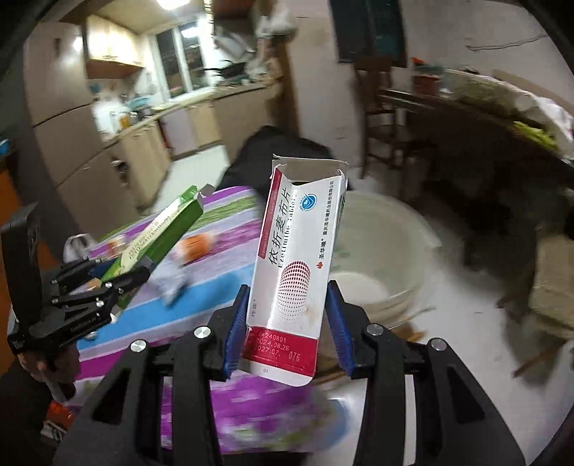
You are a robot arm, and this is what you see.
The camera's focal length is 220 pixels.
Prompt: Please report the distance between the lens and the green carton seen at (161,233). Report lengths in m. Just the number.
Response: 0.186

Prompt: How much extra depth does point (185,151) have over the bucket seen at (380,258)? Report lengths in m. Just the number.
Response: 2.312

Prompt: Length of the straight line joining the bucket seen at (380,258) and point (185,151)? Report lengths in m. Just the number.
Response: 3.114

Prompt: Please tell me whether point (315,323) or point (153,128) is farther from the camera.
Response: point (153,128)

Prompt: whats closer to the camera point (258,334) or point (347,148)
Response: point (258,334)

